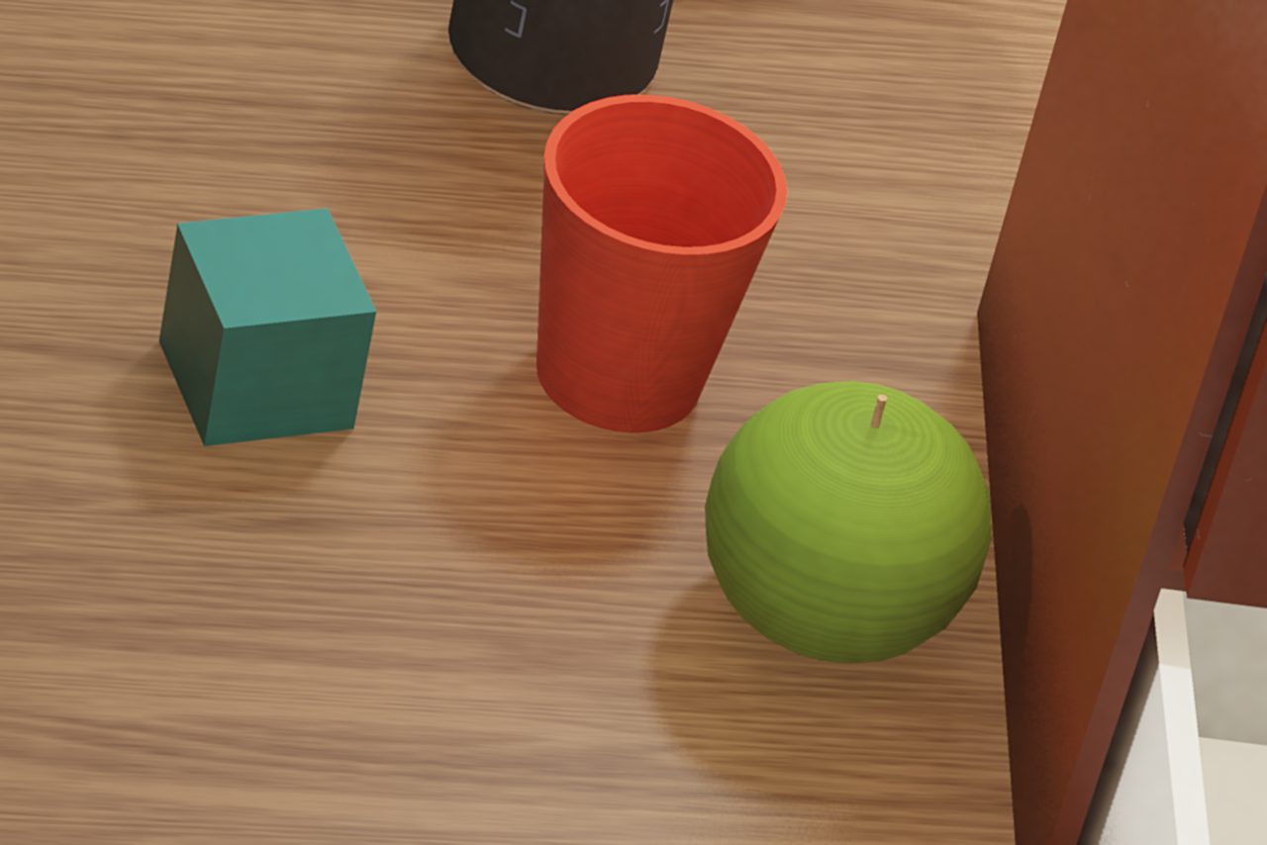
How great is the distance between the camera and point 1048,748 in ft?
4.778

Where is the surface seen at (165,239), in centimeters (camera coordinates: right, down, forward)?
(-13.7, -5.3, 160.7)

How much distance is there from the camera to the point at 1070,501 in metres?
1.471

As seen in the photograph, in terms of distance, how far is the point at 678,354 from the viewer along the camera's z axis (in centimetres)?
155.7

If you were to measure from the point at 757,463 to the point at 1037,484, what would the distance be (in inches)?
3.29

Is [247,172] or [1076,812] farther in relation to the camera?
[247,172]

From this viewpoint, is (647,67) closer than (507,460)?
No

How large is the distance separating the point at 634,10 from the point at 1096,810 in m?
0.333

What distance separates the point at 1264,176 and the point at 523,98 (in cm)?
42.5

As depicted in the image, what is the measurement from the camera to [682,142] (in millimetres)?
1577

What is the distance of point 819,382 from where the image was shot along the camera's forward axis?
1.612 metres

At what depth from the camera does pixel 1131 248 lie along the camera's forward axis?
1.434 metres

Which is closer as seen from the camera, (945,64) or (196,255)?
(196,255)

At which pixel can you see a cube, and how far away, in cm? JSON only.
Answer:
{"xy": [266, 327], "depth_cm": 152.1}

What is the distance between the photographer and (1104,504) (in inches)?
56.16

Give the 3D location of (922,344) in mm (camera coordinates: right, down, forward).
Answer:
(86, -23, 1632)

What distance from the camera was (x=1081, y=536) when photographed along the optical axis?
145.0 cm

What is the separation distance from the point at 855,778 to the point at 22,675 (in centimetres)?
22.6
